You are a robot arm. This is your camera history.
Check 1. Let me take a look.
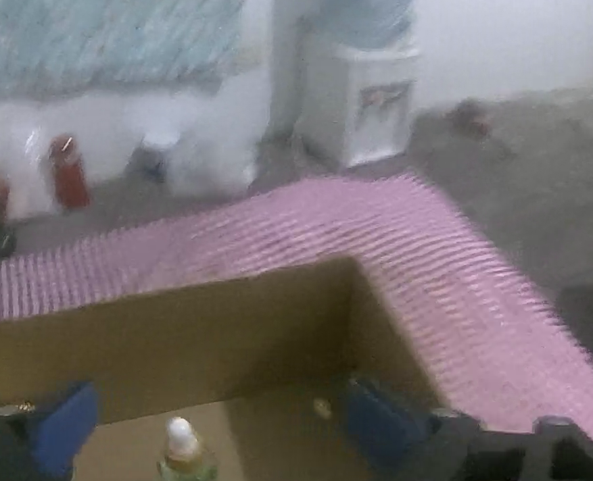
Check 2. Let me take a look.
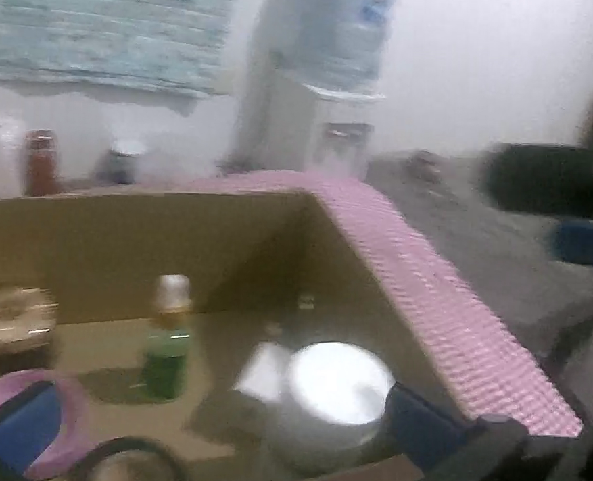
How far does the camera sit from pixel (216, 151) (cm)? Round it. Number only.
163
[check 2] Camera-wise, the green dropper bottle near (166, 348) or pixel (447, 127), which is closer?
green dropper bottle near (166, 348)
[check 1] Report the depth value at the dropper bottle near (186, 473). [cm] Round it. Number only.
23
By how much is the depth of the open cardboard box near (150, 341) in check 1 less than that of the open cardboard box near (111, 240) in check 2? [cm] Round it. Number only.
5
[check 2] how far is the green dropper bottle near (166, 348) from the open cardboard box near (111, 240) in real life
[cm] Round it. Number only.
9
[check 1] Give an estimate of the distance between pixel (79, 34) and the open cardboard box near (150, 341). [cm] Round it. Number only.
111
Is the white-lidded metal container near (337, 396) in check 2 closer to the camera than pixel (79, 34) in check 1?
yes
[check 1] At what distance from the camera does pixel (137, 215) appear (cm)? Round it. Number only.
126
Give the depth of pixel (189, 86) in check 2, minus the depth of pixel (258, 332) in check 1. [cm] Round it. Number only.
113
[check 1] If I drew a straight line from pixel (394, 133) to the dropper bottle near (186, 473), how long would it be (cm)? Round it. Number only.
141
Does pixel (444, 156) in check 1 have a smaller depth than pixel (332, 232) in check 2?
no
